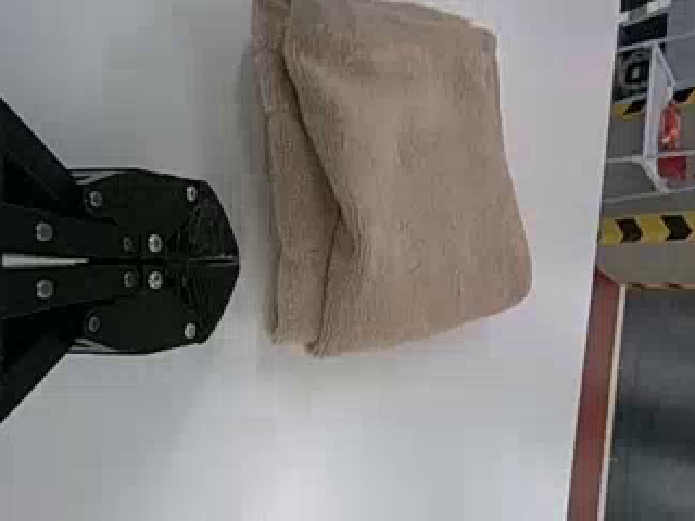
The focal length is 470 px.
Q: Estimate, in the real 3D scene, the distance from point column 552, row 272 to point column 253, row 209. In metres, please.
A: 0.320 m
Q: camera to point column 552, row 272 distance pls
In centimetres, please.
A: 44.5 cm
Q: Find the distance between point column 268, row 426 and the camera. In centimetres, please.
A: 24.8 cm
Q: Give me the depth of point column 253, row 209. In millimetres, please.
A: 248 mm
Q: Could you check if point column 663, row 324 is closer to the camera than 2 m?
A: no
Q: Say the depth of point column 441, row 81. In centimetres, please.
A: 31.5 cm
